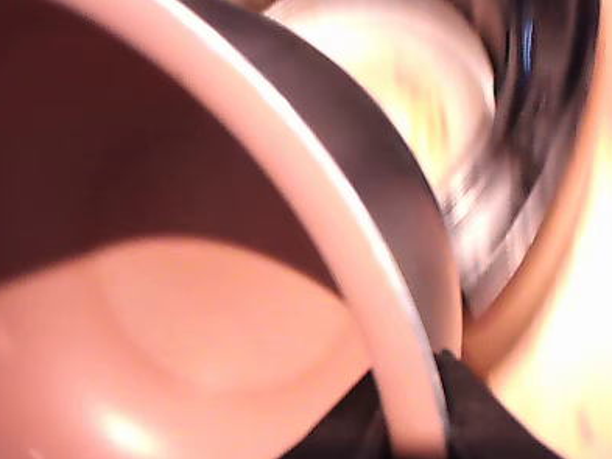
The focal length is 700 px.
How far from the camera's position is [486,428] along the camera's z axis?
97 millimetres

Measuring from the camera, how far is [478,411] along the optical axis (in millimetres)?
102

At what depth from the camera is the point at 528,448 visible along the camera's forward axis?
9.0 cm

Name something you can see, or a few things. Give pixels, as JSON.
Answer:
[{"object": "pot", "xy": [117, 259]}]

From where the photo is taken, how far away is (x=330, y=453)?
0.310 ft
